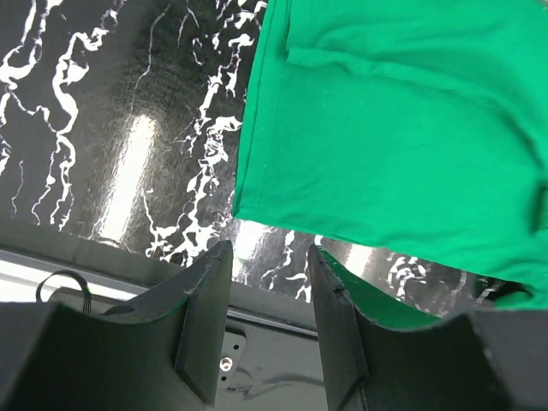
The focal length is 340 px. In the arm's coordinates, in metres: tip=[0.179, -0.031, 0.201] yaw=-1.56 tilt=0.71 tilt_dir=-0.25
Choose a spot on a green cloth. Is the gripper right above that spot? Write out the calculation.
Green cloth: at (395, 130)
Going straight down, the gripper lands at: (231, 191)
Gap right in the picture ≈ 0.175 m
Gap up in the picture ≈ 0.063 m
Picture right, in the arm's axes = (cos(yaw), sin(yaw)) = (cos(-1.56), sin(-1.56)) = (0.011, -1.000)
Picture up, in the arm's axes = (-sin(yaw), cos(yaw)) = (1.000, 0.011)
Move = gap right × picture right + gap up × picture up = 0.175 × (0.011, -1.000) + 0.063 × (1.000, 0.011) = (0.065, -0.174) m
Target = tip + move = (0.179, -0.031) + (0.065, -0.174) = (0.244, -0.205) m
Distance to move = √(0.065² + (-0.174)²) = 0.186 m
Lined up (within 0.02 m)? 0.186 ≥ 0.02, so no
